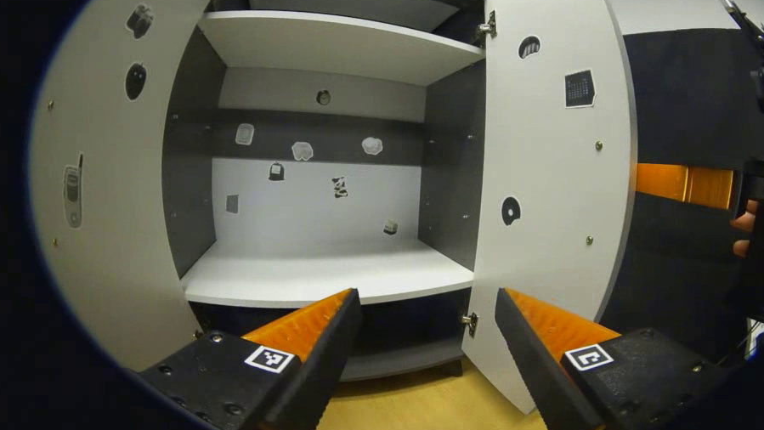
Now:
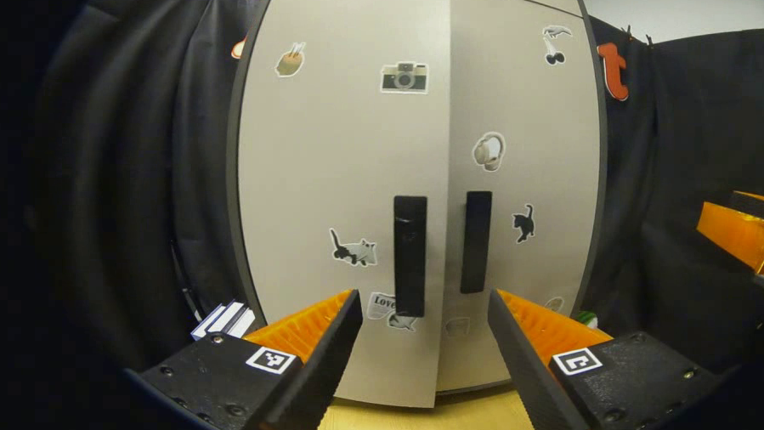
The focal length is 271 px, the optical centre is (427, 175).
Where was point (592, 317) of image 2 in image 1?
hidden
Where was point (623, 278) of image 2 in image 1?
hidden
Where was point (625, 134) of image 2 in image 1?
hidden
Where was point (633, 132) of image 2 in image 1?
hidden
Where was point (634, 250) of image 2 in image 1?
hidden
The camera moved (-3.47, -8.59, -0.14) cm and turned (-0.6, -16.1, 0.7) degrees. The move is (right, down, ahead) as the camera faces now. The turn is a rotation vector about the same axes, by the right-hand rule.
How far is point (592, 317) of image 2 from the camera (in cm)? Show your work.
In image 1: hidden, so can't triangulate
Estimated depth ≈ 60.0 cm
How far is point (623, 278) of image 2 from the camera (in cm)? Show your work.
In image 1: hidden, so can't triangulate
Estimated depth ≈ 91.4 cm
